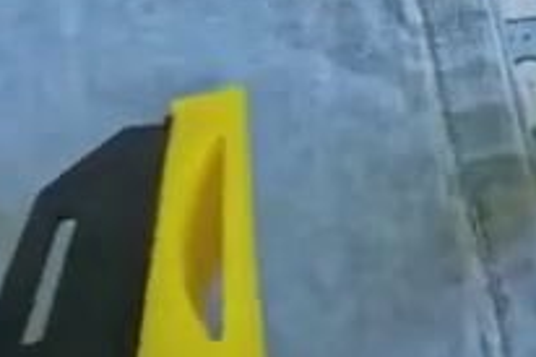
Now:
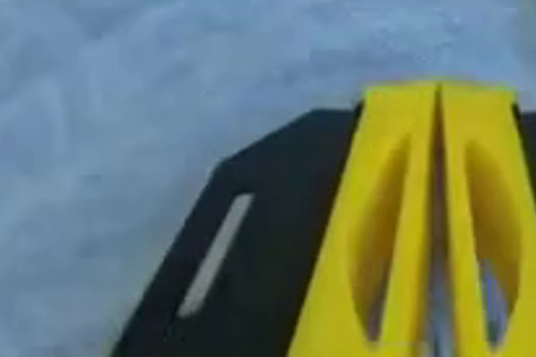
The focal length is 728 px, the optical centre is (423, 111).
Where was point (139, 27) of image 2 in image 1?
out of view
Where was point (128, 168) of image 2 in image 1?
out of view
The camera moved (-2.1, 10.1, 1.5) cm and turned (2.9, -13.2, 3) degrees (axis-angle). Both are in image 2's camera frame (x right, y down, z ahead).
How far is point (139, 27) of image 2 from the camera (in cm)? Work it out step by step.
Same point in image 1: out of view, so can't triangulate
Depth by eye: about 21.8 cm
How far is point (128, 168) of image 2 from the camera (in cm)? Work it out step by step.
Same point in image 1: out of view, so can't triangulate
Depth by eye: about 21.2 cm
